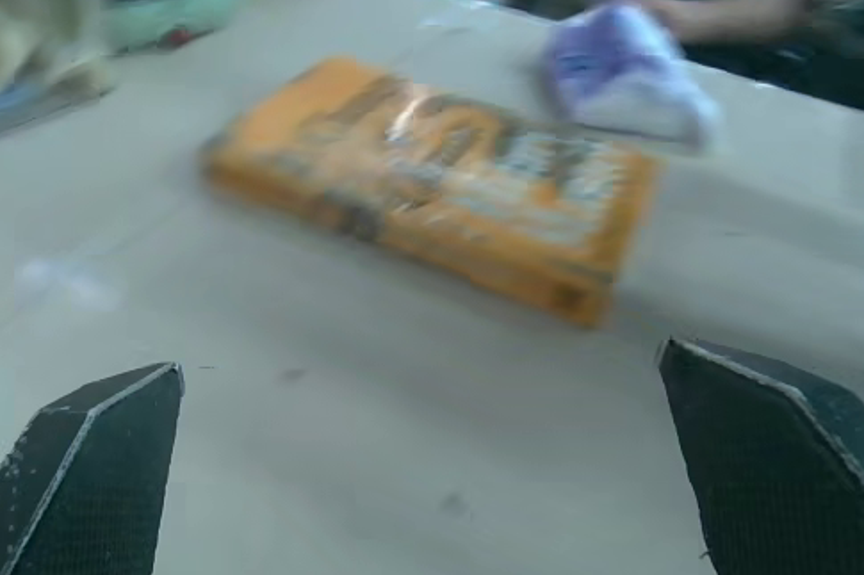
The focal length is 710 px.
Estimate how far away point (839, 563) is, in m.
0.064
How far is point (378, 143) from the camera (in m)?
0.381
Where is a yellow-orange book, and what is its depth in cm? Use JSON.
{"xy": [528, 210], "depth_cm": 34.7}
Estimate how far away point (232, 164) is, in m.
0.363
